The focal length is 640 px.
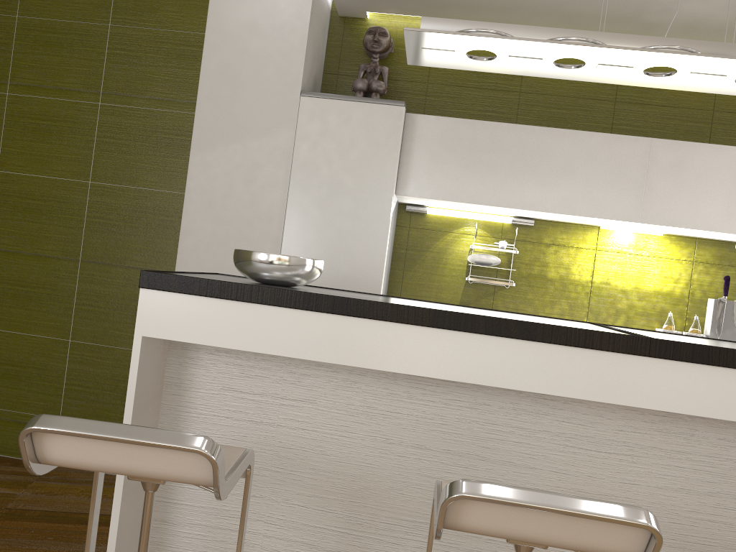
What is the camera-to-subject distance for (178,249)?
3.29 metres

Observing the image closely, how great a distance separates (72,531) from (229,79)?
7.28 ft

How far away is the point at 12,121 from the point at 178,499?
238 centimetres

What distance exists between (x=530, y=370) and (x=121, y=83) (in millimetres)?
2649

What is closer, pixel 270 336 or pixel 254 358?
pixel 270 336

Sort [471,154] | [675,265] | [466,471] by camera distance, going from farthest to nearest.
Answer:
1. [675,265]
2. [471,154]
3. [466,471]

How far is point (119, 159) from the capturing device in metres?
3.32

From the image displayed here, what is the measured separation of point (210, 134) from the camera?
3.28 metres

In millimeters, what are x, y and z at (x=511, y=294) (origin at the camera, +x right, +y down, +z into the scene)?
(805, 103, 3579)

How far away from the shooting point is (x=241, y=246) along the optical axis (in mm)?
3257

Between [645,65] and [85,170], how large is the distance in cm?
271

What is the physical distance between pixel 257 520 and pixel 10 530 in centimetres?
121

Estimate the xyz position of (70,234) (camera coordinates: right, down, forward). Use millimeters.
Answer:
(-1565, -217, 3349)

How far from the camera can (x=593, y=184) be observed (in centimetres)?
321

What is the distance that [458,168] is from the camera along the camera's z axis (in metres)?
3.28

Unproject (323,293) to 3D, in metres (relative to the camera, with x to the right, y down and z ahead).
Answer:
(-0.14, 0.06, 1.99)

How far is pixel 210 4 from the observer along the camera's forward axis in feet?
10.8

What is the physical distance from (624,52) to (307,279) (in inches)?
48.3

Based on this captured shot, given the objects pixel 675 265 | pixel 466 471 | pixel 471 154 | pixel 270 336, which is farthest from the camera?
pixel 675 265

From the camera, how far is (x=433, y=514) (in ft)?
5.11

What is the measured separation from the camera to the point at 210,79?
10.8 ft

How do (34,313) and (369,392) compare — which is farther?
(34,313)
